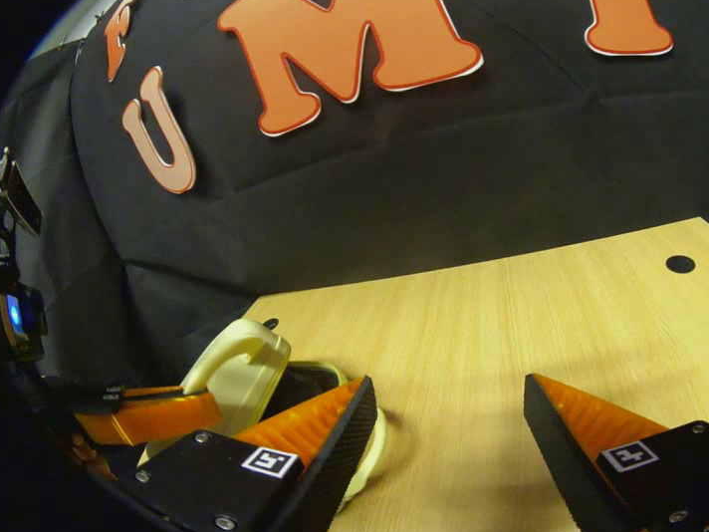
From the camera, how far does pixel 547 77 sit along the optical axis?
0.996 ft

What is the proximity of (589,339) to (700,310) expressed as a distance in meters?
0.196

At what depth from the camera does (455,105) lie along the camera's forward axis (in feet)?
1.237

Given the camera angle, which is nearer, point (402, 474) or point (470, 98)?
point (402, 474)

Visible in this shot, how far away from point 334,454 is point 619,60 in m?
0.557

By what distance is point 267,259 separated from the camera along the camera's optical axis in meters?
0.710

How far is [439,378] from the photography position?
416mm

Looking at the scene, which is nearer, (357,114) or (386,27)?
(386,27)

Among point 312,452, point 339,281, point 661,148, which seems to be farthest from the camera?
point 339,281

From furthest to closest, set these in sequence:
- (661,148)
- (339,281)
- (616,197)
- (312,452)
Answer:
(339,281), (616,197), (661,148), (312,452)

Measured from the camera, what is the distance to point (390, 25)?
1.029 ft

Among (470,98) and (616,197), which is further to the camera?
(616,197)

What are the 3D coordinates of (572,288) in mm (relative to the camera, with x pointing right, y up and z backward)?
(348, -49, -433)

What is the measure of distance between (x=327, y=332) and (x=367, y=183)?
324mm

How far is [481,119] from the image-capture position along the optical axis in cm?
38.1

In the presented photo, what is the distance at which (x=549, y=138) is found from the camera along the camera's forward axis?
370 millimetres

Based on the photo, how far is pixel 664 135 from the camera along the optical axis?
0.284 m

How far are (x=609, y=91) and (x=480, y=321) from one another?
0.458m

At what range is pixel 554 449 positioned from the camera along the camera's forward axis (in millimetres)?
85

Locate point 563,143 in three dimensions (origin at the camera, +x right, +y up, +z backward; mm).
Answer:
(300, 207, -368)

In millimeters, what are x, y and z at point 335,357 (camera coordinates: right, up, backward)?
(-41, -180, -547)

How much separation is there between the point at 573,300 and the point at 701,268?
26.2 cm

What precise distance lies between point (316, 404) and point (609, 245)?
23.72 inches
